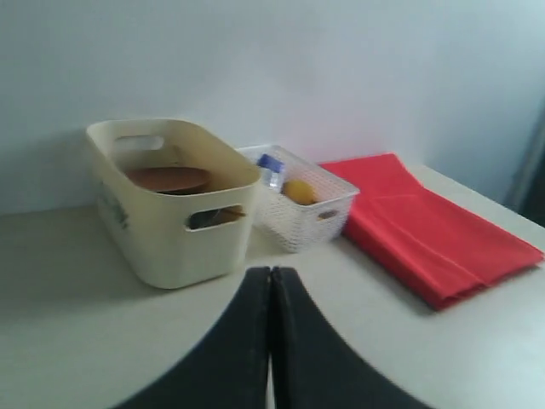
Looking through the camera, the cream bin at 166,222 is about 18.4 inches away.
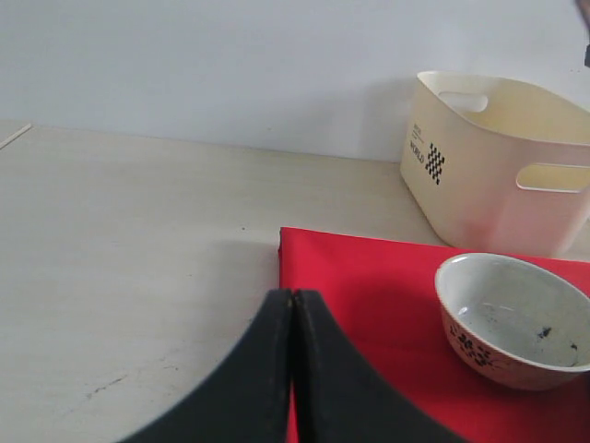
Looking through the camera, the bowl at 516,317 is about 14.9 inches away.
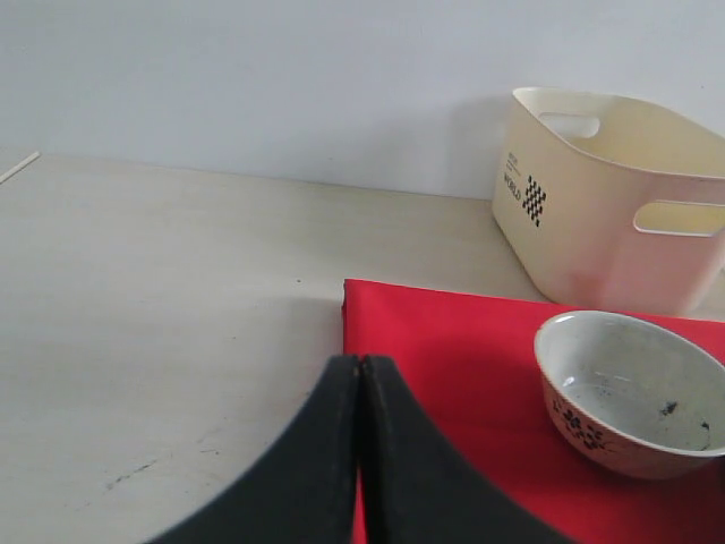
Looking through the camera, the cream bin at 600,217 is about 17.6 inches away.
